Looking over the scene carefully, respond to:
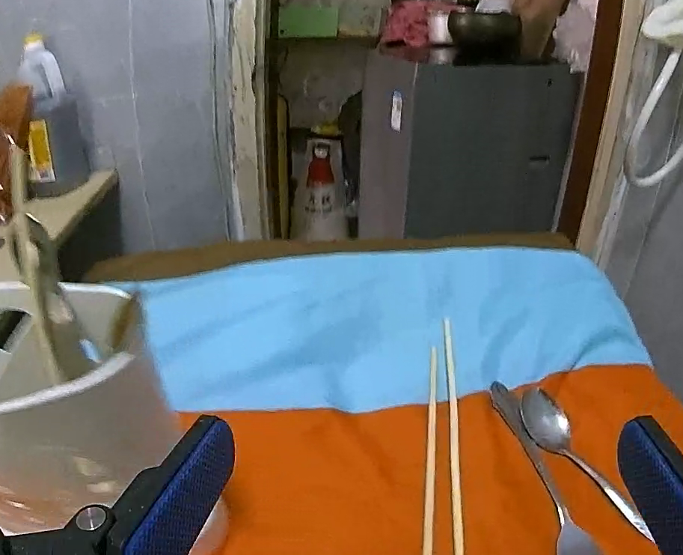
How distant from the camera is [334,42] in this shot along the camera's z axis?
1774 millimetres

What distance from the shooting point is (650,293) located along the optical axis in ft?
2.827

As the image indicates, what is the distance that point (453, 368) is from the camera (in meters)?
0.308

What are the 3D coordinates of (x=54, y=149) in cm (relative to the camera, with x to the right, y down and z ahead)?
(-44.3, -19.0, 57.7)

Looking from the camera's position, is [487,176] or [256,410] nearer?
[256,410]

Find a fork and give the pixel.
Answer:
[573,533]

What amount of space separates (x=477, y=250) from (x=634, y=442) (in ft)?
1.086

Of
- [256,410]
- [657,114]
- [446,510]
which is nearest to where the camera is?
[446,510]

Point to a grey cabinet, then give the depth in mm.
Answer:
[464,151], 1133 mm

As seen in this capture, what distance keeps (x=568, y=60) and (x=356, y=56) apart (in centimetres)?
109.7

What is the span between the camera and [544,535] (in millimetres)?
196

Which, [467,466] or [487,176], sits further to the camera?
[487,176]

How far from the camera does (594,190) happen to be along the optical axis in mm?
863

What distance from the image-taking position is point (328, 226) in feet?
5.928

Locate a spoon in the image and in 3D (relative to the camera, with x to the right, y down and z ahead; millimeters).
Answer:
(560, 446), at (133, 105, 247)

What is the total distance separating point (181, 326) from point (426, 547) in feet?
0.742

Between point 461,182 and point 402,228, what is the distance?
20.8 cm

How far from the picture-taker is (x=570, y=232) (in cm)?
96.8

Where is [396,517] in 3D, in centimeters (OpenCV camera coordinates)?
(2.4, 12.5, 21.4)

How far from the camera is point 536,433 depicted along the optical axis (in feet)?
0.836

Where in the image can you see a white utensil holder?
[31, 428]
